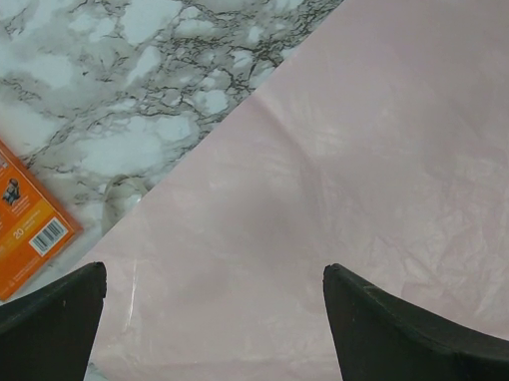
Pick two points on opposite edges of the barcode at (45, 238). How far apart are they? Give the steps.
Real span ≈ 3.5 cm
Edge pixels: (35, 250), (61, 223)
Span in the image = √((61 − 35)² + (250 − 223)²) = 37 px
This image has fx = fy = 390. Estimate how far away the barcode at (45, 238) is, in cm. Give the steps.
Distance from the camera = focal length × real span / span in the image = 390 × 3.5 / 37 = 36.9 cm
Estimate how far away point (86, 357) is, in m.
0.132
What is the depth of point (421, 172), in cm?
35.2
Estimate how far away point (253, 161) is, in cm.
35.7
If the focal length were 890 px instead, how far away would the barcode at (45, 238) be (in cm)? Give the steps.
Distance from the camera = focal length × real span / span in the image = 890 × 3.5 / 37 = 84.2 cm
